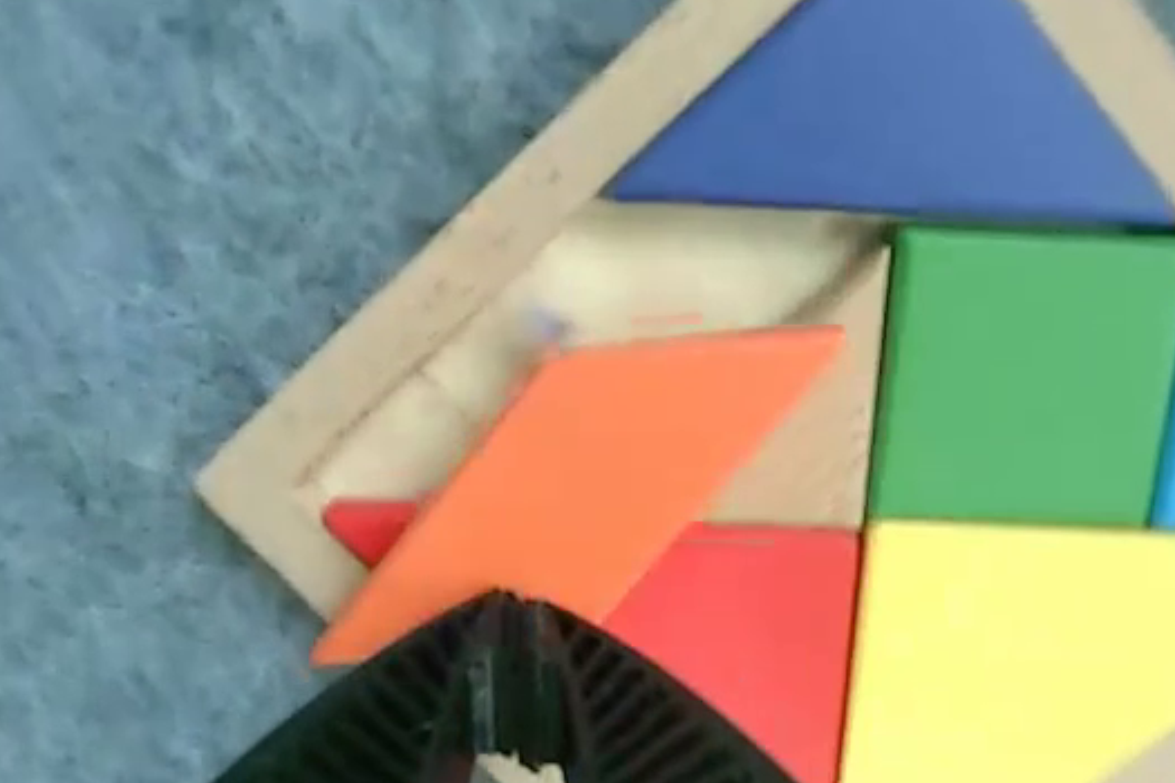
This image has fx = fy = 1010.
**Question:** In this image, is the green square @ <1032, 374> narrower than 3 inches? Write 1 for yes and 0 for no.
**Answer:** 1

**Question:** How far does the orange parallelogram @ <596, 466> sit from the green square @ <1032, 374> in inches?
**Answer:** Around 2.1 inches.

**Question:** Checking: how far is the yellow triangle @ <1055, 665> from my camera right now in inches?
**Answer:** 5.2 inches.

